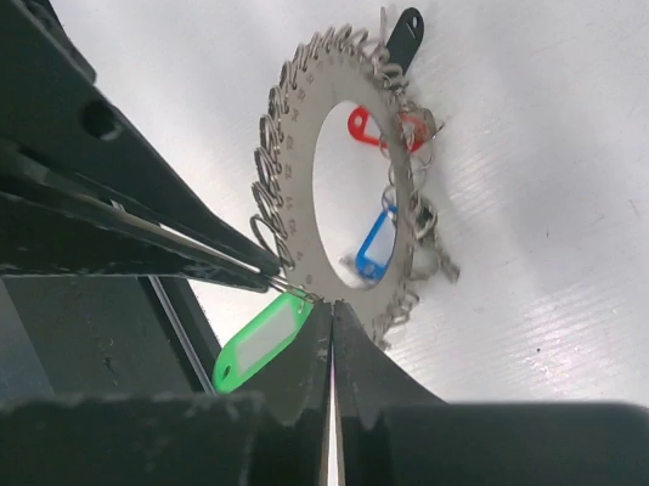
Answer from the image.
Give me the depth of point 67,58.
3.4 inches.
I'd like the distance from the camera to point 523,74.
Depth: 10.0 inches.
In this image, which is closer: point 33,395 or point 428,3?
Closer: point 428,3
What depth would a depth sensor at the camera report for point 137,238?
The depth is 4.5 inches.
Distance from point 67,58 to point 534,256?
9.4 inches or so.
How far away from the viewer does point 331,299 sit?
About 7.1 inches.
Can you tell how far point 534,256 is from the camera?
Roughly 10.2 inches from the viewpoint.
